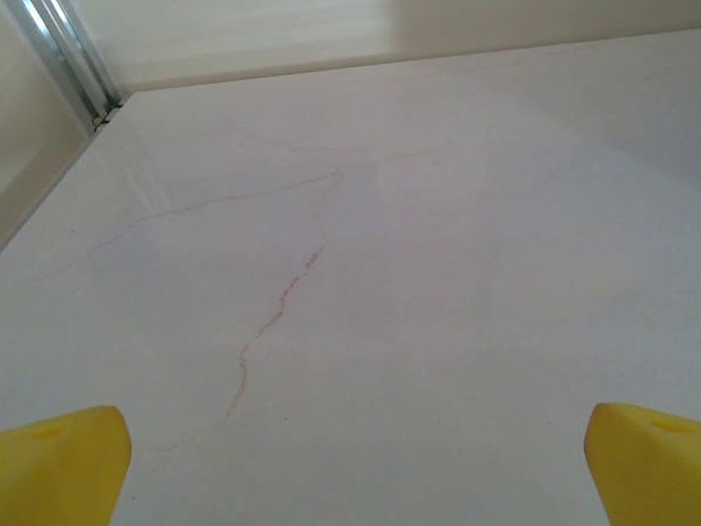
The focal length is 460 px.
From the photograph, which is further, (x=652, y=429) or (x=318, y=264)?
(x=318, y=264)

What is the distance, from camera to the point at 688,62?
31.9 cm

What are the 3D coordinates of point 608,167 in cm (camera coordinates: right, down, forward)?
(14.4, -5.3, 25.4)

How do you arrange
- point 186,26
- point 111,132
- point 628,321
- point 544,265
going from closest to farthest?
point 628,321
point 544,265
point 111,132
point 186,26

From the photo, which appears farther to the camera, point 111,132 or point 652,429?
point 111,132

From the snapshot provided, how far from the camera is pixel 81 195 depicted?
315 millimetres

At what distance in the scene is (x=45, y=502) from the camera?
7.1cm

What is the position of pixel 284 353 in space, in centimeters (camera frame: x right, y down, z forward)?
(-2.9, 4.0, 20.0)

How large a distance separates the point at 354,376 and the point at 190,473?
2.81 inches

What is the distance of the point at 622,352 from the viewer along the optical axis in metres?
0.178

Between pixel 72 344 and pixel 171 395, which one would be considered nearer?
pixel 171 395

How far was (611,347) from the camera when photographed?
0.179 m

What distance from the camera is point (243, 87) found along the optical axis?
39.8 cm

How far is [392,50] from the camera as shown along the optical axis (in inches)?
16.19

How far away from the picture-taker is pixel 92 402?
0.647 ft

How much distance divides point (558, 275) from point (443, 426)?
0.296ft

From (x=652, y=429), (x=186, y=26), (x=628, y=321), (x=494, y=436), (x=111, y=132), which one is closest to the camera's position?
(x=652, y=429)

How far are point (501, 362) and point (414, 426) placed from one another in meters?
0.044

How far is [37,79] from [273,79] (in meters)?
0.215

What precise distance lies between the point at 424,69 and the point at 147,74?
27.3cm

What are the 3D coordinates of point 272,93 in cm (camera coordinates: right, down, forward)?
(-6.6, -14.3, 38.2)

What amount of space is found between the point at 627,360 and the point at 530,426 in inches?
1.89

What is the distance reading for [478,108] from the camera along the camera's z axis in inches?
12.46
